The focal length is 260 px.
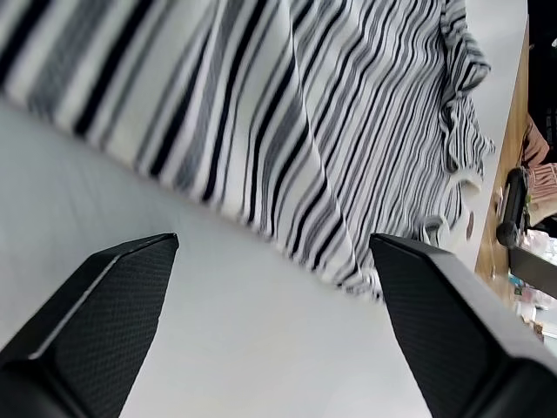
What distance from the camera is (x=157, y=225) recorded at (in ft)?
0.314

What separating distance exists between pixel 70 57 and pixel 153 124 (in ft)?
0.084

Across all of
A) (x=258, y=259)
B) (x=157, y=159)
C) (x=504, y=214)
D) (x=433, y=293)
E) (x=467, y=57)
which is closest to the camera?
(x=433, y=293)

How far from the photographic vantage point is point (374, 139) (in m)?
0.183

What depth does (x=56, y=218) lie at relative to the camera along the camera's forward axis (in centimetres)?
8.0

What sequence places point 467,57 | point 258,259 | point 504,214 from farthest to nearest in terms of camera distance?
point 504,214 > point 467,57 > point 258,259

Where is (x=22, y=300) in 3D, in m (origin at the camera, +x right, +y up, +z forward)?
(-0.075, -0.023, 0.077)

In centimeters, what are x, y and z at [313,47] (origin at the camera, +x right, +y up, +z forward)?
(1.8, 8.3, 12.5)

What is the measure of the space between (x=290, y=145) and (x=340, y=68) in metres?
0.068

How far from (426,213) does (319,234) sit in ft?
0.547

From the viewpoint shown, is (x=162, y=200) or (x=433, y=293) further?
(x=162, y=200)

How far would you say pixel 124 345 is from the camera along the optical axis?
6.9 centimetres

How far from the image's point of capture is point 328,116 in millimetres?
146

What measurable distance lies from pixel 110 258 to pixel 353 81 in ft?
0.515

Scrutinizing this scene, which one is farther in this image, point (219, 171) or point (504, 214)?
point (504, 214)

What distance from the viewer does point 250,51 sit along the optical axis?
9.5 centimetres

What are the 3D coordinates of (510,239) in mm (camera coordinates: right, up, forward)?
(449, -29, 506)

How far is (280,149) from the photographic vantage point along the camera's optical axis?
114mm

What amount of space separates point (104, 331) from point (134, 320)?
0.012 m

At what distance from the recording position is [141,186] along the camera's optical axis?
90mm

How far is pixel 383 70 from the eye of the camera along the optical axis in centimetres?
17.7

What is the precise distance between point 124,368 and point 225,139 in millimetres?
79

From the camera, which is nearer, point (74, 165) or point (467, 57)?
point (74, 165)
